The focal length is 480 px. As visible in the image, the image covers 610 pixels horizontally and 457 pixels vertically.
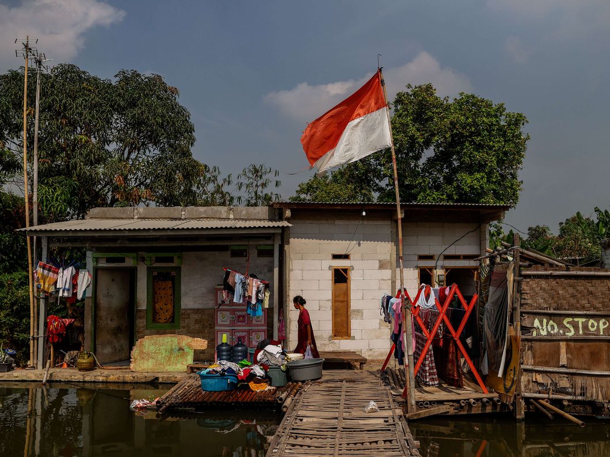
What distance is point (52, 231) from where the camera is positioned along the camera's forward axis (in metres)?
11.0

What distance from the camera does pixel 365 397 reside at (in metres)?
8.21

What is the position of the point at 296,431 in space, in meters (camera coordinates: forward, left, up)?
(6.65, 0.11, -2.82)

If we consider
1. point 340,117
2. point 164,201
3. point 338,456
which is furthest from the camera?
point 164,201

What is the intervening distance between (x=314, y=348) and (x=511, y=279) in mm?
4429

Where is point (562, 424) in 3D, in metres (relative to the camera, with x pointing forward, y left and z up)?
(8.20, -4.46, -3.40)

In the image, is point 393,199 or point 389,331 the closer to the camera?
point 389,331

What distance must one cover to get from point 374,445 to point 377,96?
17.9 ft

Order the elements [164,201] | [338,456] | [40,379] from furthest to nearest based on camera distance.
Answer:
[164,201]
[40,379]
[338,456]

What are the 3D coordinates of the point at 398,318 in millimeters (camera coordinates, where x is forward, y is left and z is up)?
(9210, -1801, -1738)

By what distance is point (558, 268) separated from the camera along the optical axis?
8.29 meters

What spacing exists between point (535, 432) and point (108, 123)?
61.1 feet

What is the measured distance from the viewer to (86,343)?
12.3 metres

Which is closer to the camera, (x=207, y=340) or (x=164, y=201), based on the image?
(x=207, y=340)

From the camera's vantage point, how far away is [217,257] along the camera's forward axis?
1266cm

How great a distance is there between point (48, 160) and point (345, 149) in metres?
13.9

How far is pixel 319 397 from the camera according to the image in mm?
8348

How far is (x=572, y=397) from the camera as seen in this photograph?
7.83 metres

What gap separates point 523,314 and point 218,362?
588 cm

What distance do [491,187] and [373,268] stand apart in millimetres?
10467

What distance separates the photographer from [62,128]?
18.4m

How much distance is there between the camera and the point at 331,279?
1202cm
